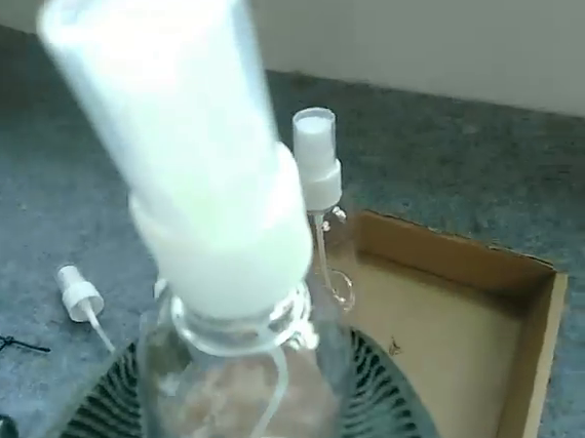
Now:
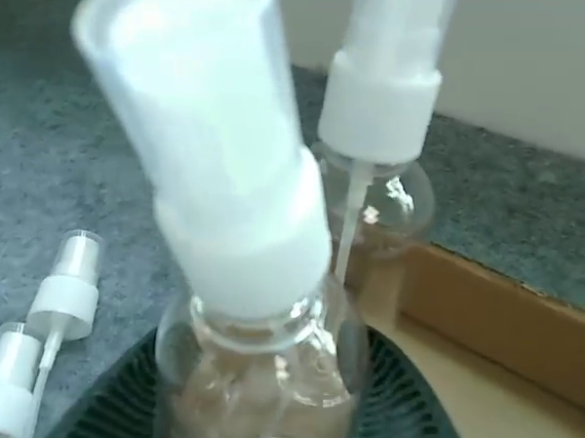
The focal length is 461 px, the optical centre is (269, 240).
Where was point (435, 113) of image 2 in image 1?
[387, 89]
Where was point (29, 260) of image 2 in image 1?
[136, 266]
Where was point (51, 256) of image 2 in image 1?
[148, 261]
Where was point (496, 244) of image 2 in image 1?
[432, 191]
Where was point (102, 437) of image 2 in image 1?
on the gripper
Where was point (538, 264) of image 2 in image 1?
[461, 199]
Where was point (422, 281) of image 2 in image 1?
[374, 234]
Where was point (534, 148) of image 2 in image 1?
[463, 103]
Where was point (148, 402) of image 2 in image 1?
on the gripper
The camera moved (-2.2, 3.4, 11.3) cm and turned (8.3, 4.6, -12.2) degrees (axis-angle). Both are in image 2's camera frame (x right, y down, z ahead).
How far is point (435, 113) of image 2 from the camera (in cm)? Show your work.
Match in image 1: (387, 89)
Lens distortion: small
Without the rotation = (387, 89) rotated by (-8.3, -4.6, 12.2) degrees = (366, 184)
Shift in y = 184 - 113 = 71 px
Pixels from centre = 184 - 240 = -56 px
Depth = (focal length · move down - pixels from centre · move ahead) / shift = (461 · 3.4 - (-56) · 11.3) / 71 = (1567.4 - (-632.8)) / 71 = 2200.2 / 71 = 31.0 cm
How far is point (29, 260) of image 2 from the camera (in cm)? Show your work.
Match in image 1: (136, 266)
Lens distortion: small
Without the rotation = (136, 266) rotated by (-8.3, -4.6, 12.2) degrees = (83, 301)
Shift in x = 83 - 29 = 54 px
Pixels from centre = 83 - 269 = -186 px
Depth = (focal length · move right - pixels from centre · move ahead) / shift = (461 · (-2.2) - (-186) · 11.3) / 54 = (-1014.2 - (-2101.8)) / 54 = 1087.6 / 54 = 20.1 cm
